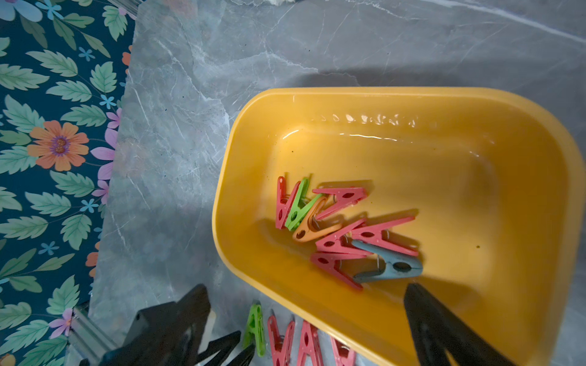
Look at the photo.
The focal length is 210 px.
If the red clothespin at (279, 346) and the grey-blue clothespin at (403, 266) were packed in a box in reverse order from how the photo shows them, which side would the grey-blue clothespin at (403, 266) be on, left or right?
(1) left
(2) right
1
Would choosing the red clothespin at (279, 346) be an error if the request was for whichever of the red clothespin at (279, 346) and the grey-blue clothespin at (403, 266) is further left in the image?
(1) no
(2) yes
1
